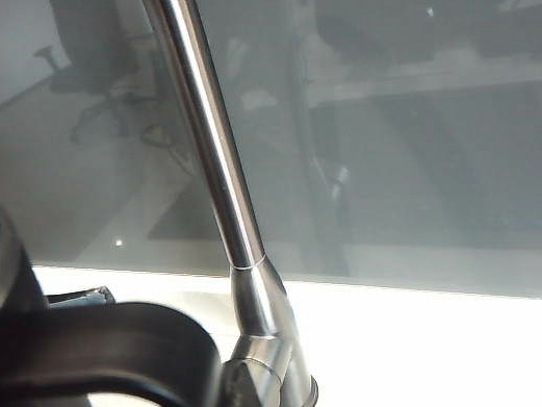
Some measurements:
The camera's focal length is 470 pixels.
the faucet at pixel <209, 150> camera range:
26.8 centimeters
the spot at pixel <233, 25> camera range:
29.9 centimeters
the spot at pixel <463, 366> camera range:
37.0 centimeters
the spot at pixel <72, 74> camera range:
34.5 centimeters
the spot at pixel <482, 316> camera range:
36.4 centimeters
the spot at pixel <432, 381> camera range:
36.7 centimeters
